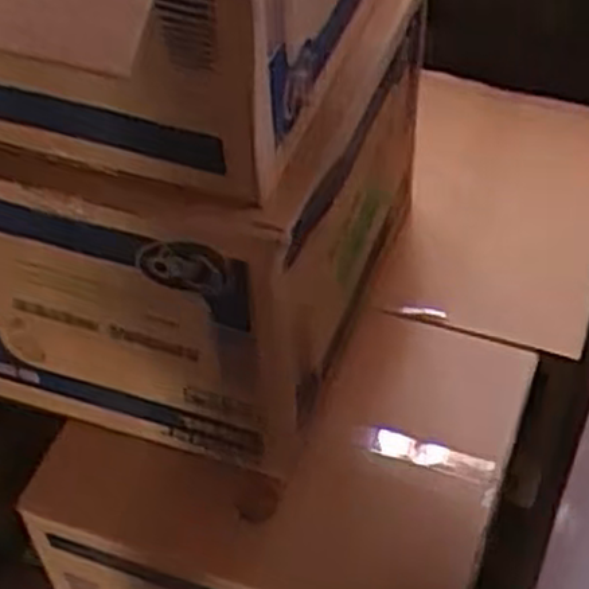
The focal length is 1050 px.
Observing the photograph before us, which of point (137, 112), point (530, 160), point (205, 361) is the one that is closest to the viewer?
point (137, 112)

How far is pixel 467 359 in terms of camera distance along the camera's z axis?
1.025 m

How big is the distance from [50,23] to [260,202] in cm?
25.1

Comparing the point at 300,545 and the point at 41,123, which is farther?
the point at 300,545

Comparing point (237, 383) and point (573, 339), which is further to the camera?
point (573, 339)

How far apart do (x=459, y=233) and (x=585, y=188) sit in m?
0.154

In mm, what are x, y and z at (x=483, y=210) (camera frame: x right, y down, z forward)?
(215, -95, 1192)

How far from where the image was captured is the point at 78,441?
3.170 feet

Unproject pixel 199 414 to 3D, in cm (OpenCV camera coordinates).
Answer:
(-8.2, 10.4, 90.1)

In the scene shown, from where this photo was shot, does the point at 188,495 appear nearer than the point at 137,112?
No

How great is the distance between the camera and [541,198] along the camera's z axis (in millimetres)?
1194

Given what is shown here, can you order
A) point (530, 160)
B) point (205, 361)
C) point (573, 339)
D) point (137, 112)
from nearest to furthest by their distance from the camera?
point (137, 112) < point (205, 361) < point (573, 339) < point (530, 160)

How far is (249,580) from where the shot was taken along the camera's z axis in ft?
2.898

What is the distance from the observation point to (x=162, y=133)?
2.438 feet

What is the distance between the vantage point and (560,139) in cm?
122.7

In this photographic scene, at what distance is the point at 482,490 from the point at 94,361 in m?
0.363

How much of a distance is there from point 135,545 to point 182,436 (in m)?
0.104

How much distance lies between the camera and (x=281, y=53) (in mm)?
717

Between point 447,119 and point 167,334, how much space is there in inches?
22.08

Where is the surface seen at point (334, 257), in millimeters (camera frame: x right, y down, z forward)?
(32, -30, 854)

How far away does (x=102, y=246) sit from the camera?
0.793m

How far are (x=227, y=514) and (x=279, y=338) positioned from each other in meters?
0.204

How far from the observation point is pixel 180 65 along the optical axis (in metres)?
0.688
